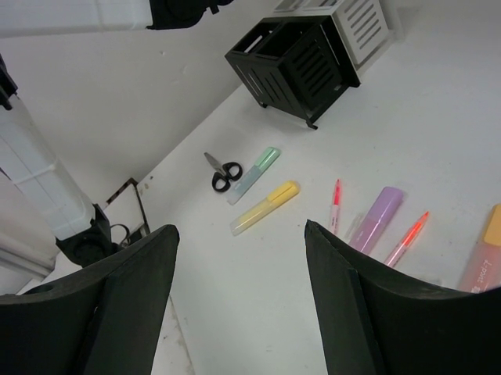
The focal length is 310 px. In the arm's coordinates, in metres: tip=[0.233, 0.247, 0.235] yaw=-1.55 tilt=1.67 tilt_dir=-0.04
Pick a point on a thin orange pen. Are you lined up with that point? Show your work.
Thin orange pen: at (392, 259)
Going straight down, the gripper lands at: (373, 357)
Offset right in the image ~ 0.046 m
Offset up in the image ~ 0.081 m
Image right, in the arm's axes = (cos(yaw), sin(yaw)) = (cos(-1.55), sin(-1.55)) = (0.021, -1.000)
Image up, in the arm's axes = (-sin(yaw), cos(yaw)) = (1.000, 0.021)
Move = offset right * image right + offset up * image up = 0.046 * (0.021, -1.000) + 0.081 * (1.000, 0.021) = (0.082, -0.044) m
New position = tip + move = (0.233, 0.247) + (0.082, -0.044) = (0.315, 0.203) m
Length of the move = sqrt(0.082**2 + (-0.044)**2) = 0.093 m
Lined up (within 0.02 m)? 0.093 >= 0.02, so no
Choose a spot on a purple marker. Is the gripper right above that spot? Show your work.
Purple marker: at (383, 210)
Going straight down, the gripper lands at: (373, 357)
Offset right in the image ~ 0.057 m
Offset up in the image ~ 0.132 m
Image right, in the arm's axes = (cos(yaw), sin(yaw)) = (cos(-1.55), sin(-1.55)) = (0.021, -1.000)
Image up, in the arm's axes = (-sin(yaw), cos(yaw)) = (1.000, 0.021)
Move = offset right * image right + offset up * image up = 0.057 * (0.021, -1.000) + 0.132 * (1.000, 0.021) = (0.133, -0.054) m
New position = tip + move = (0.233, 0.247) + (0.133, -0.054) = (0.366, 0.193) m
Length of the move = sqrt(0.133**2 + (-0.054)**2) = 0.144 m
Lined up (within 0.02 m)? 0.144 >= 0.02, so no
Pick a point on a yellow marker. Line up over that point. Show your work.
Yellow marker: at (290, 189)
Going straight down, the gripper lands at: (373, 357)
Offset right in the image ~ -0.048 m
Offset up in the image ~ 0.224 m
Image right, in the arm's axes = (cos(yaw), sin(yaw)) = (cos(-1.55), sin(-1.55)) = (0.021, -1.000)
Image up, in the arm's axes = (-sin(yaw), cos(yaw)) = (1.000, 0.021)
Move = offset right * image right + offset up * image up = -0.048 * (0.021, -1.000) + 0.224 * (1.000, 0.021) = (0.223, 0.053) m
New position = tip + move = (0.233, 0.247) + (0.223, 0.053) = (0.456, 0.300) m
Length of the move = sqrt(0.223**2 + 0.053**2) = 0.229 m
Lined up to begin with (within 0.02 m)? 0.229 >= 0.02, so no
